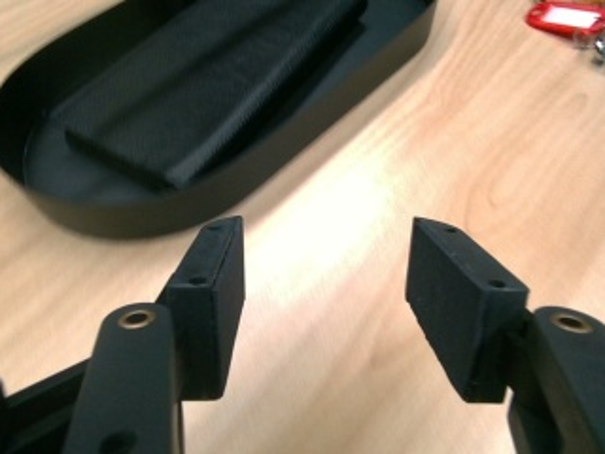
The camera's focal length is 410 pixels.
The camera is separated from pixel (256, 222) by 20 centimetres.
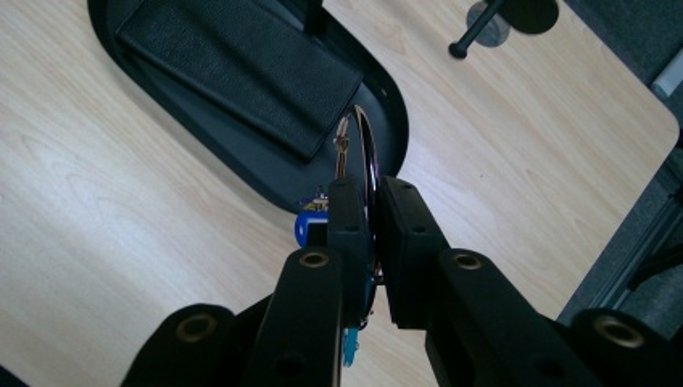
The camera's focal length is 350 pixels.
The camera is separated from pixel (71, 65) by 29 centimetres.
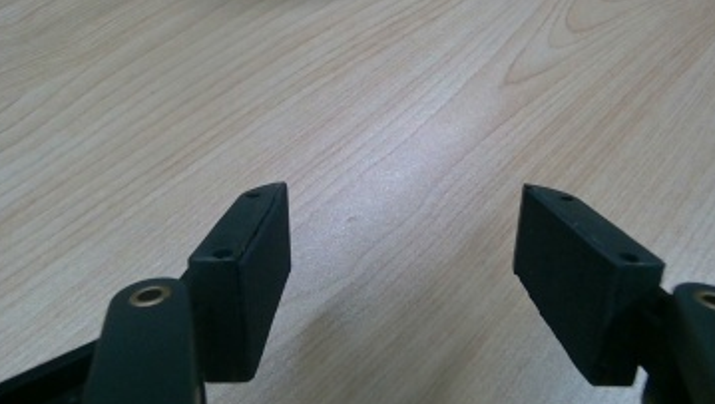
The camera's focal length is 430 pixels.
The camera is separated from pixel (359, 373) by 11 centimetres.
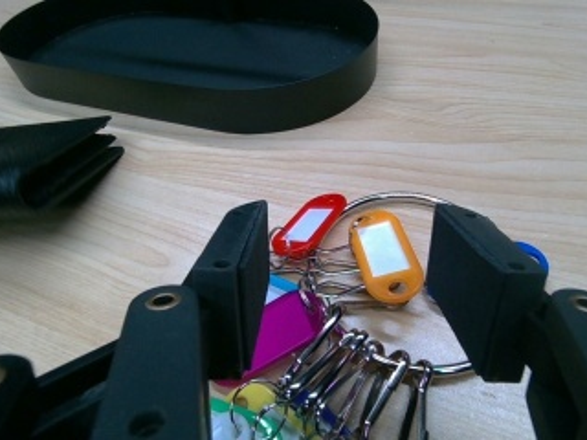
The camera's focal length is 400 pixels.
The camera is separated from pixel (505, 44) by 29 centimetres.
